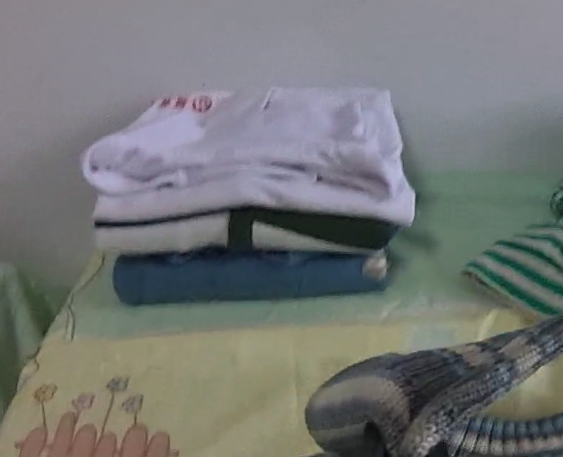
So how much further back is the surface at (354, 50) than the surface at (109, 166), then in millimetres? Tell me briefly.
122 mm behind.
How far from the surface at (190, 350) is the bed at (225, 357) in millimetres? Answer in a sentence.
The distance is about 29 mm.
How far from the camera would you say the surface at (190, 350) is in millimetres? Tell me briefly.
Roughly 385 mm from the viewpoint.
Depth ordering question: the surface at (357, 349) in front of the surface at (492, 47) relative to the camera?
yes
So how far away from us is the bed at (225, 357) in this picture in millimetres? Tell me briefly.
Looks like 375 mm.
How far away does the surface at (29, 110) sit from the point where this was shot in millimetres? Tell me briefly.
Maybe 568 mm.
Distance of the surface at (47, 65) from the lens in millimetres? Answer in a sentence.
Its depth is about 543 mm.
